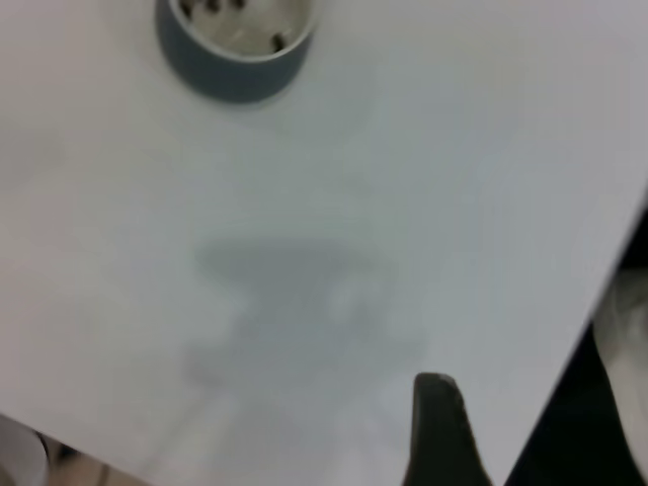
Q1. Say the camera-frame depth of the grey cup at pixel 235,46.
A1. 41.2 centimeters

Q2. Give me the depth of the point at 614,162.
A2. 47.7 centimeters

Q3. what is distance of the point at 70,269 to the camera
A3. 39.0 centimeters

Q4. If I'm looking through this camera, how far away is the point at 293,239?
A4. 42.1 centimeters

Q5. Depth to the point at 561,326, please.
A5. 46.6 centimeters

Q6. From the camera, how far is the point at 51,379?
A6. 38.7 centimeters

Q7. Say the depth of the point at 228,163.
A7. 41.3 centimeters

